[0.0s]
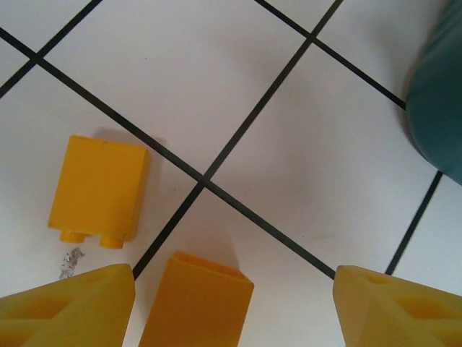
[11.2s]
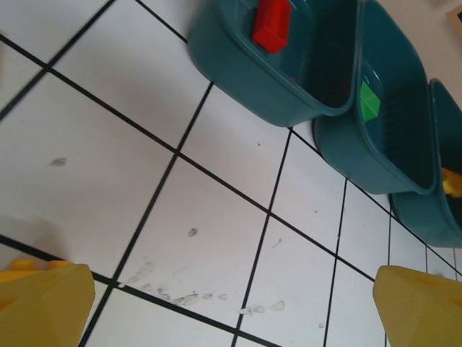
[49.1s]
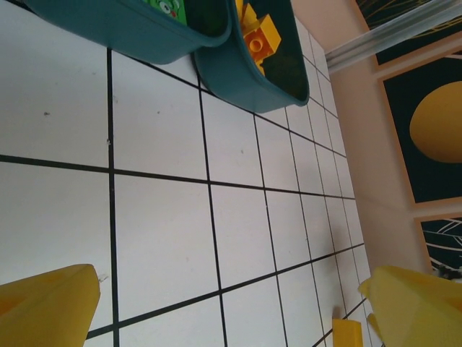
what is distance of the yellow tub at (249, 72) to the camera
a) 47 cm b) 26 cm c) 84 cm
b
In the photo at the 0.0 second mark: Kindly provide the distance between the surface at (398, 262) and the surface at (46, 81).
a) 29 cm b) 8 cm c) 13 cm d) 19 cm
d
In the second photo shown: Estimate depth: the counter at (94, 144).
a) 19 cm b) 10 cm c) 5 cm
a
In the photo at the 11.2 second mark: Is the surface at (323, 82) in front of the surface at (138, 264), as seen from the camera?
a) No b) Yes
a
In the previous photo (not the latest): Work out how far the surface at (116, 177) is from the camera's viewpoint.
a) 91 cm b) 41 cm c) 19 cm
c
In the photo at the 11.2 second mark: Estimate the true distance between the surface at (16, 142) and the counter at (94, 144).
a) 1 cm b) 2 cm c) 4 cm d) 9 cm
c
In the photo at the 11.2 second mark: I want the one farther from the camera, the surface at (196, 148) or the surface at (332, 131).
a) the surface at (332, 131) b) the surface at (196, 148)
a
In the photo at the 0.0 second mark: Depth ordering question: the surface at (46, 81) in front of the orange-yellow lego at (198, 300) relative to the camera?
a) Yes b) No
b
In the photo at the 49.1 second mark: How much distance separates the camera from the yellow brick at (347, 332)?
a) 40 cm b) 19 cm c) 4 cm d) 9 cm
a
